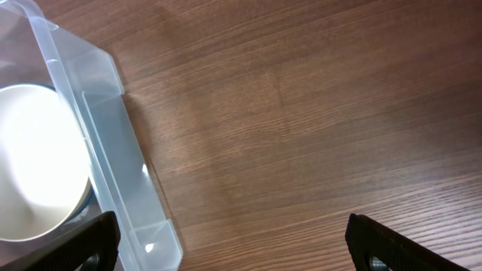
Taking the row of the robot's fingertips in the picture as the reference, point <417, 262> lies below it.
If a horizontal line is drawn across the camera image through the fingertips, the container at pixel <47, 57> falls above it.
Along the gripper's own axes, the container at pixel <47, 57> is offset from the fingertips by 7.2 inches left, 1.7 inches up and 6.6 inches forward.
